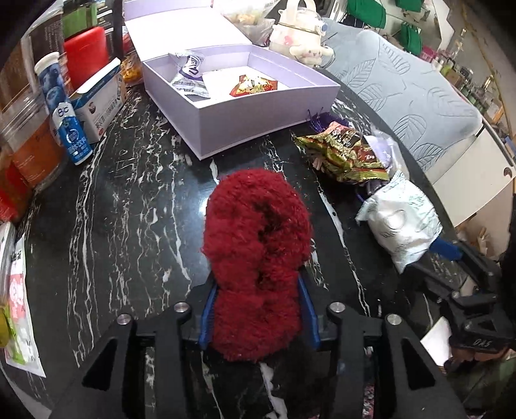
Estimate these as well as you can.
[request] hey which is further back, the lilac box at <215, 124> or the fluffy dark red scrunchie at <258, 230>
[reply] lilac box
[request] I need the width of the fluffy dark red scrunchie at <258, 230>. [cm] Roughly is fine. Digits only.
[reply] 5
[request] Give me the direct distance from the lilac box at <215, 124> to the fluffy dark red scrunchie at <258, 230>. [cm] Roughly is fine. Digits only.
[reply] 12
